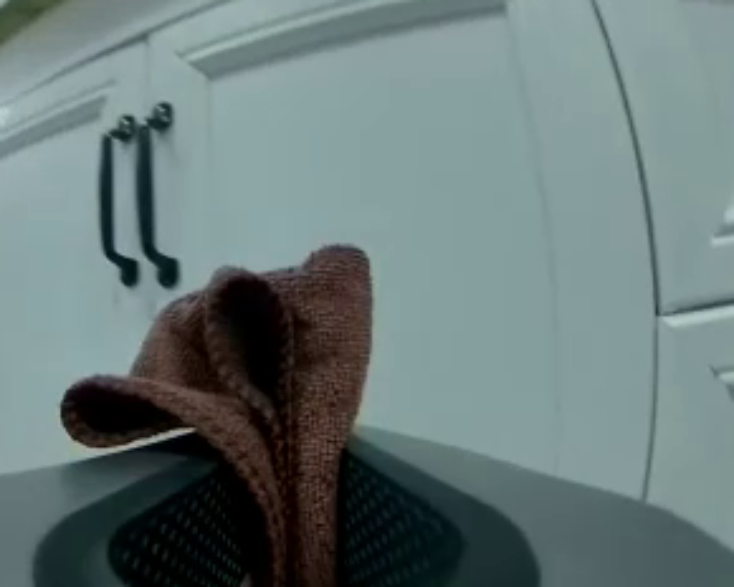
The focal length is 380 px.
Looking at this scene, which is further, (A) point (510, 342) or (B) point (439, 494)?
(A) point (510, 342)

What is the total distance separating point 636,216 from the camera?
174mm

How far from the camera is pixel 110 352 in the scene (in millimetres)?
247

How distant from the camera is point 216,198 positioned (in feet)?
0.716

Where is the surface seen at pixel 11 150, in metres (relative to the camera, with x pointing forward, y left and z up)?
(0.257, 0.340, 0.129)

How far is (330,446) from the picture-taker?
0.306 feet

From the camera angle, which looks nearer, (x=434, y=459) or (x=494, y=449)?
(x=434, y=459)

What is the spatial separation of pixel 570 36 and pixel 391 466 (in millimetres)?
217

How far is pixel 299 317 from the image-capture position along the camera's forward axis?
0.305ft

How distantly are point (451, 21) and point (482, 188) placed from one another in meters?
0.097

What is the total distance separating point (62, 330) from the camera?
10.16 inches

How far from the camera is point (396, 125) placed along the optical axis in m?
0.195

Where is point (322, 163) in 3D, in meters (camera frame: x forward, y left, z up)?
(0.205, 0.024, 0.073)

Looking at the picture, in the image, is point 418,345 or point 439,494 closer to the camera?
point 439,494

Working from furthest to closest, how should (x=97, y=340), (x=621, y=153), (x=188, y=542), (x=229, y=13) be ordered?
(x=97, y=340)
(x=229, y=13)
(x=621, y=153)
(x=188, y=542)

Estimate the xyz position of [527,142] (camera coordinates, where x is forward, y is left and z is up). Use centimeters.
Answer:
(18.3, -8.4, 7.4)

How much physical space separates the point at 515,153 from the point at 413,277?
3.26 inches

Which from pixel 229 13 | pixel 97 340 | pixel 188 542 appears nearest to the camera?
pixel 188 542

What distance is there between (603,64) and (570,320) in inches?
5.23

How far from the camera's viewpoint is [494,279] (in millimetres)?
194

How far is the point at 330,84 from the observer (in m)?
0.199

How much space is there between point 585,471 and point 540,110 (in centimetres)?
19.2

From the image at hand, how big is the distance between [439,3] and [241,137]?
0.141 meters
